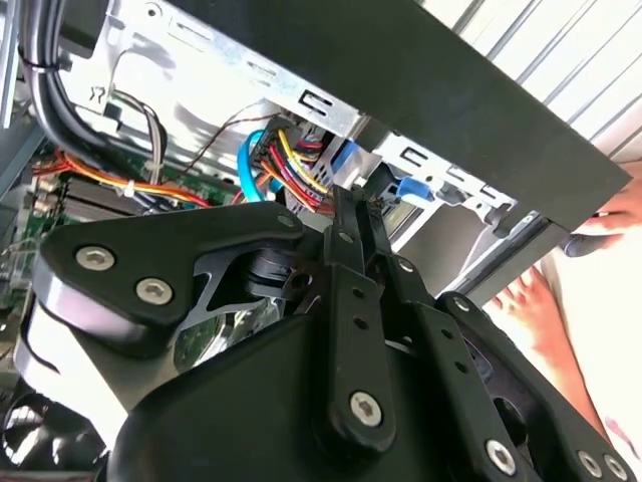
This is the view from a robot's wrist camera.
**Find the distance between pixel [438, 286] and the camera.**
Seen from the camera, pixel [438, 286] lies at a depth of 23.5 cm.

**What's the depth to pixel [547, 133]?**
From the viewpoint of this photo, pixel [547, 133] is 15.6 cm away.

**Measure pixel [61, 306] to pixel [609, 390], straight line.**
Measured point to point, pixel [61, 306] and pixel [609, 390] are 60.2 cm apart.

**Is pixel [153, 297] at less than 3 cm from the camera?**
nope

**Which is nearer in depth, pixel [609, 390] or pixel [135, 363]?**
In the depth comparison of pixel [609, 390] and pixel [135, 363], the closer one is pixel [135, 363].

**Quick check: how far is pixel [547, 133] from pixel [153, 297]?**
The distance separating pixel [547, 133] and pixel [153, 297] is roughly 15.7 cm.

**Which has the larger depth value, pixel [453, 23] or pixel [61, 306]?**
Of pixel [453, 23] and pixel [61, 306], the more distant from the viewpoint is pixel [453, 23].

